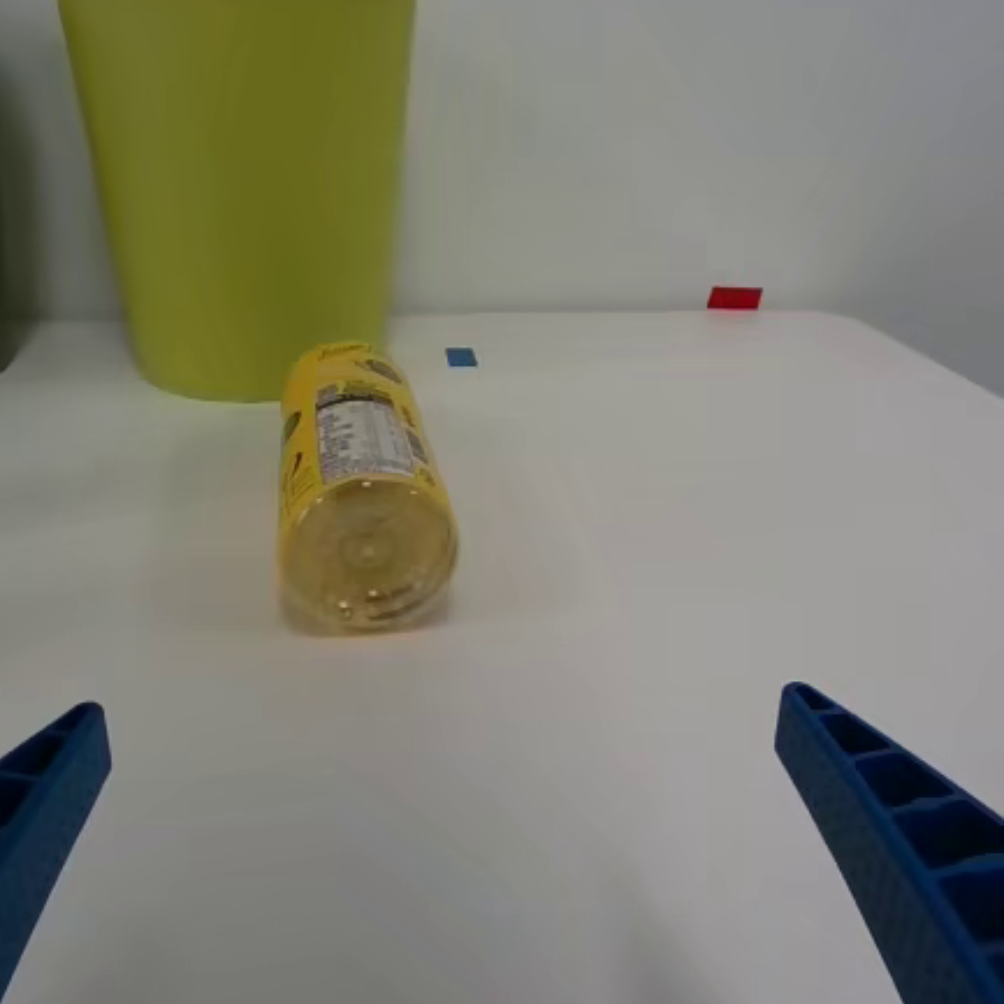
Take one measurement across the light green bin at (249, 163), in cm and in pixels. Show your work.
Actual span ≈ 16.8 cm
Edge pixels: (95, 174), (397, 184)
Apparent span = √((397 − 95)² + (184 − 174)²) = 302 px
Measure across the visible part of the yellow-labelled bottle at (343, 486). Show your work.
Actual span ≈ 5.8 cm
Edge pixels: (281, 486), (444, 486)
Apparent span = 444 − 281 = 163 px
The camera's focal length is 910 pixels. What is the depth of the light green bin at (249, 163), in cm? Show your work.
Depth = focal length × actual span ÷ apparent span = 910 × 16.8 ÷ 302 = 50.6 cm
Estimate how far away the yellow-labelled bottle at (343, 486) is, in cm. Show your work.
Depth = focal length × actual span ÷ apparent span = 910 × 5.8 ÷ 163 = 32.4 cm
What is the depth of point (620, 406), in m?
0.54
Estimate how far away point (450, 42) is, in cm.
61.7
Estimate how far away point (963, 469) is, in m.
0.48
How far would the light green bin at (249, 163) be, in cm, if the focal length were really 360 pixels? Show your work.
Depth = focal length × actual span ÷ apparent span = 360 × 16.8 ÷ 302 = 20.0 cm
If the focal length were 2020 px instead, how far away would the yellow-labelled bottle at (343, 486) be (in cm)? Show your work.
Depth = focal length × actual span ÷ apparent span = 2020 × 5.8 ÷ 163 = 71.9 cm
